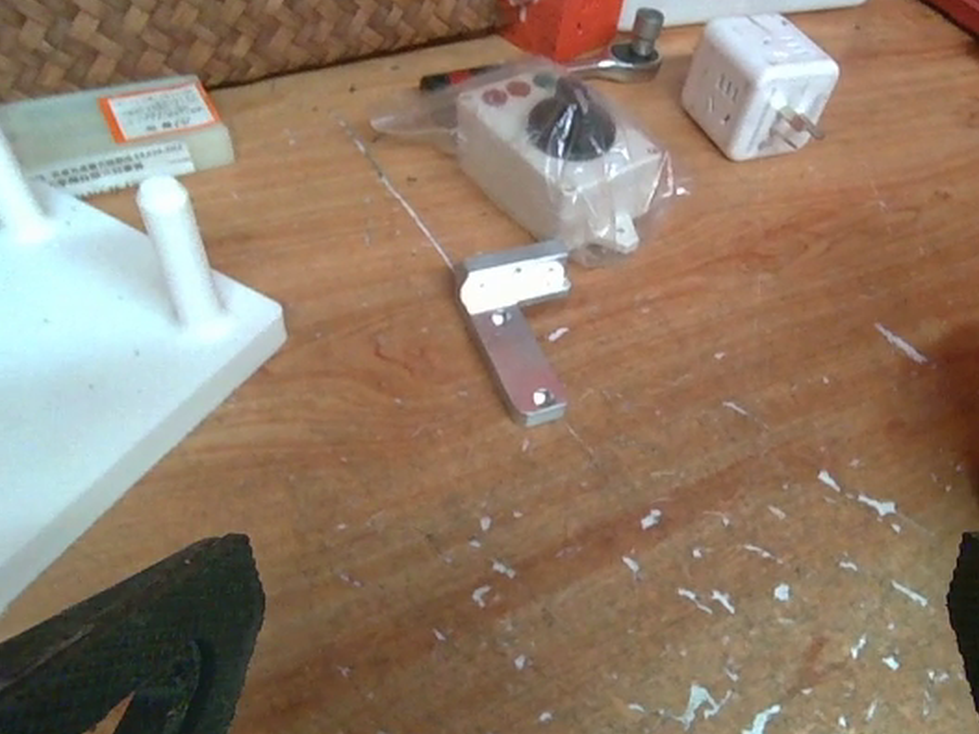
Give the along-axis distance from the fingertip plane to the white block at (86, 364). Tell me briefly.
Answer: 127 millimetres more.
Sideways adjustment for the white block at (86, 364)? Tell me briefly.
Answer: Around 167 millimetres left.
